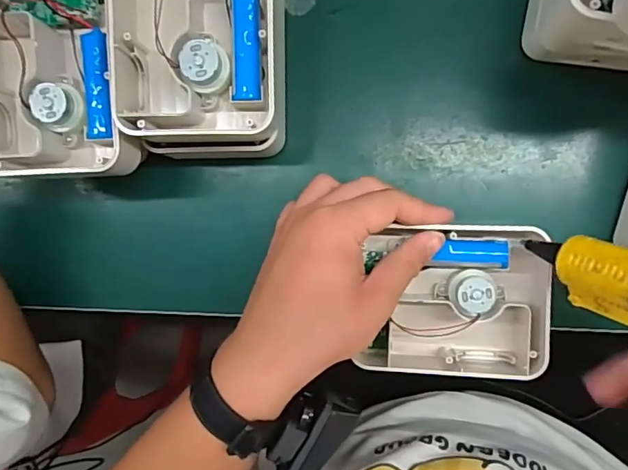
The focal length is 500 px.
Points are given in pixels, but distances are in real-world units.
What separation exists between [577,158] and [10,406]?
1.378 ft

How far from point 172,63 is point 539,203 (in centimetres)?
26.2

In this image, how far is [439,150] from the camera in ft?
1.197

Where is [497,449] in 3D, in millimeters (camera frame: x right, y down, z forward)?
(135, 159, 369)

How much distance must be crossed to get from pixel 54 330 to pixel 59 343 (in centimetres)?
2.6

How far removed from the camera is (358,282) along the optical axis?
0.291 m

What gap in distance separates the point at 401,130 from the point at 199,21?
0.522 ft

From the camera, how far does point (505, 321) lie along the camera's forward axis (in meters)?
0.350

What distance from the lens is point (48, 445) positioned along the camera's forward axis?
56.2 centimetres

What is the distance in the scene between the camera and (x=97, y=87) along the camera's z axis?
314 mm

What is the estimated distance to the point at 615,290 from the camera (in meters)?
0.262

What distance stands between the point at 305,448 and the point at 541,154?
256 mm

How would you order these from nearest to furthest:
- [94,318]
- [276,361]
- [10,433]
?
1. [276,361]
2. [10,433]
3. [94,318]

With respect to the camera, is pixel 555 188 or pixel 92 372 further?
pixel 92 372

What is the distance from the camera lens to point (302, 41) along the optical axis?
37.3 centimetres

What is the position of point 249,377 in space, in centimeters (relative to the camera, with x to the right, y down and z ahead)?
(-3.8, 8.2, 28.5)

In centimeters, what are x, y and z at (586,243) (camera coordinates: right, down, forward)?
(15.2, 0.5, 28.1)

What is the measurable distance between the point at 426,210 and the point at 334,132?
0.325ft

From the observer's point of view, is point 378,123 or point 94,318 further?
point 94,318

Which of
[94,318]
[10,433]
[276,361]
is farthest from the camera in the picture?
[94,318]

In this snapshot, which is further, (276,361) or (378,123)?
(378,123)

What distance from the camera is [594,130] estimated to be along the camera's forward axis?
0.348 metres

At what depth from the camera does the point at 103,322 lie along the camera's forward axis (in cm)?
61.6
